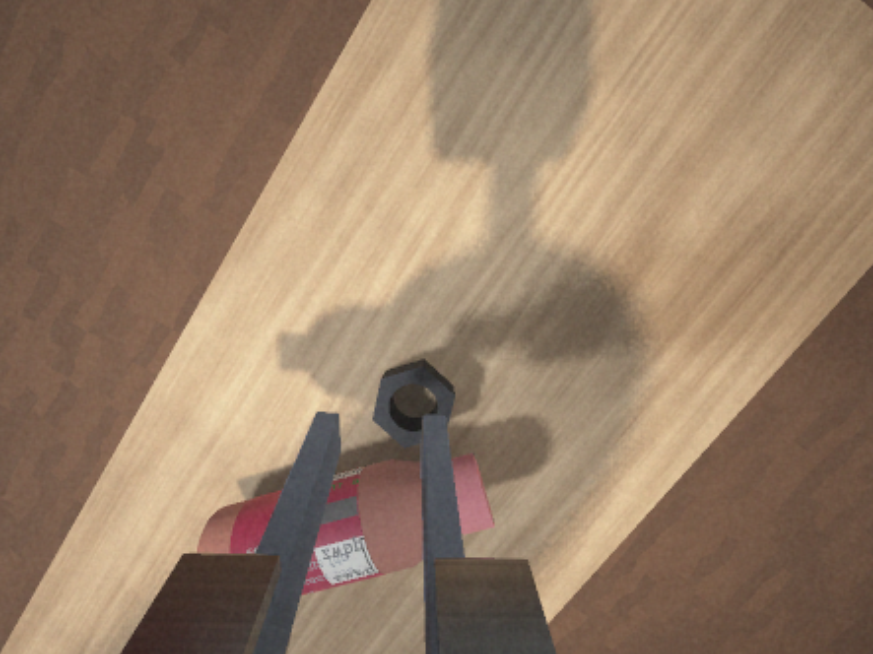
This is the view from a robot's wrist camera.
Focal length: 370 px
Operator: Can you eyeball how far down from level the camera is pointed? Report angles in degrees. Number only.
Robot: 84
